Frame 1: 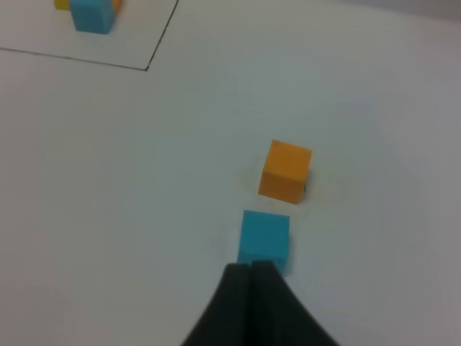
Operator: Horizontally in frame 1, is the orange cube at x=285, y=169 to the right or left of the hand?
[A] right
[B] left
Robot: [A] right
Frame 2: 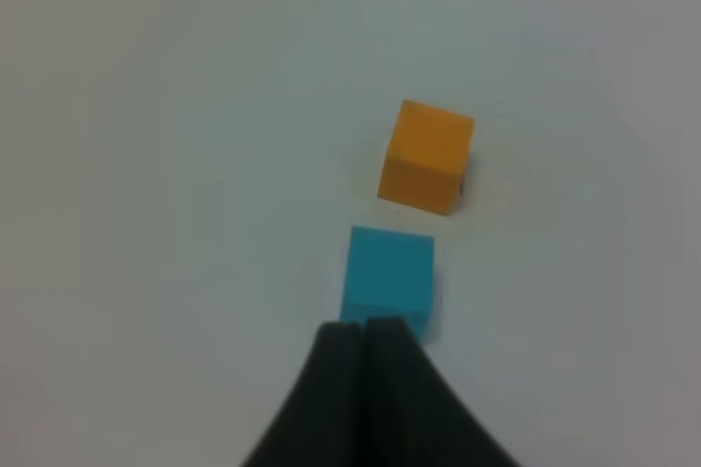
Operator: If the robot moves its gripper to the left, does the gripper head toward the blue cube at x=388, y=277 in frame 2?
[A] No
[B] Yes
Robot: [A] No
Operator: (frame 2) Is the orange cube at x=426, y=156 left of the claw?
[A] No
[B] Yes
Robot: [A] No
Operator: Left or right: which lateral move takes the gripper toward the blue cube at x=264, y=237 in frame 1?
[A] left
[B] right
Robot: [B] right
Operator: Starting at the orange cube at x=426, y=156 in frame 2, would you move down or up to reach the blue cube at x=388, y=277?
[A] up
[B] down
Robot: [B] down
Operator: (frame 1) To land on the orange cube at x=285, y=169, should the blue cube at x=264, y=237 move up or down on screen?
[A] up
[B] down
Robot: [A] up
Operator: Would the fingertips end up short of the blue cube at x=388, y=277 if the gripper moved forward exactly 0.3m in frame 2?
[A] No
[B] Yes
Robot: [A] No
